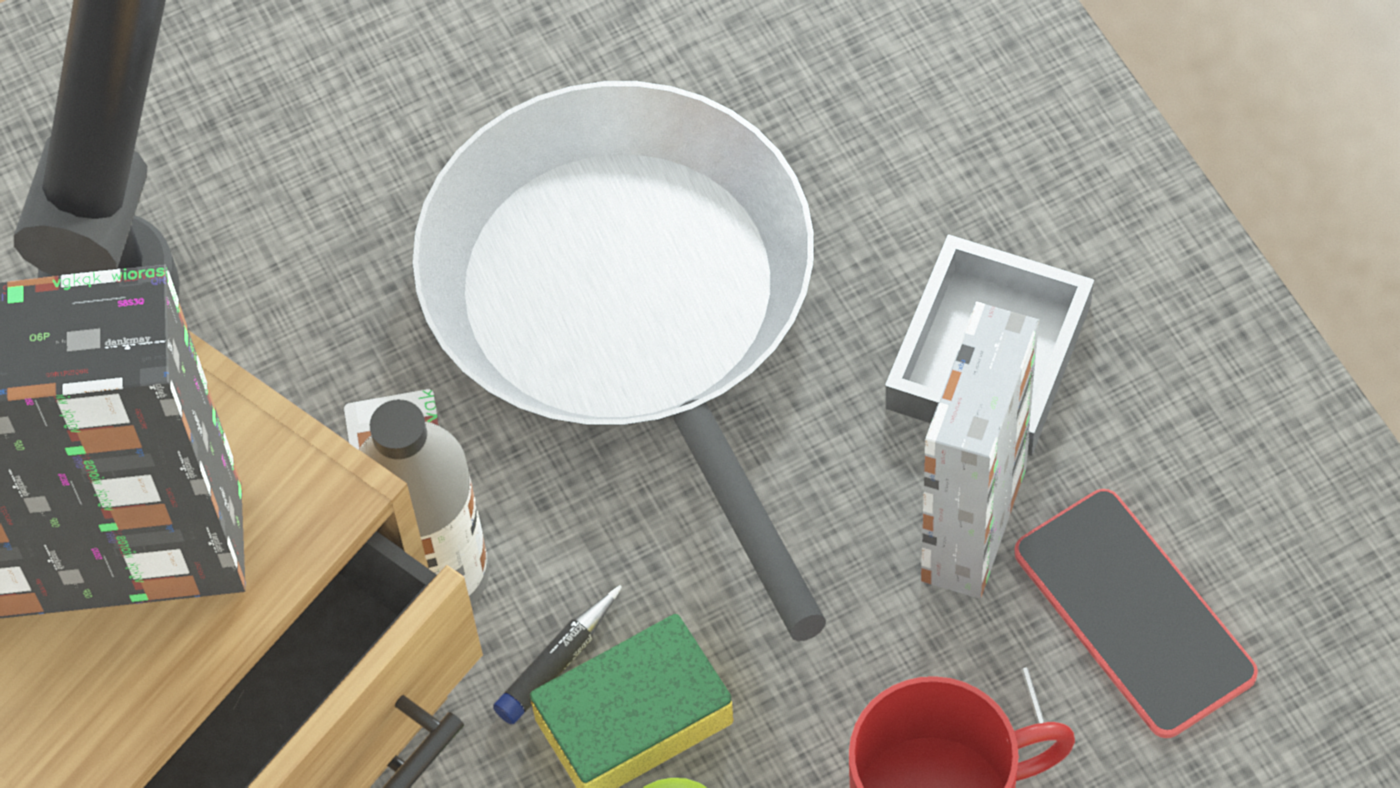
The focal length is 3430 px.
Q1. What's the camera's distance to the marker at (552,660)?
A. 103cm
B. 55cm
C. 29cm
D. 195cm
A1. D

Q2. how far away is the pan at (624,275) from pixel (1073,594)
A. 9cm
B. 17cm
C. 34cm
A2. C

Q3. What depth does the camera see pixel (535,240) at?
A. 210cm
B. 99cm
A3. A

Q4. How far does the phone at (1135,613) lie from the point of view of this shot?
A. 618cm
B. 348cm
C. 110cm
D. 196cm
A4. D

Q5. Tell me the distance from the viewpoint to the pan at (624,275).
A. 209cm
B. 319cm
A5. A

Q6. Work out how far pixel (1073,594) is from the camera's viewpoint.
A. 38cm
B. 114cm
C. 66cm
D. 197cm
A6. D

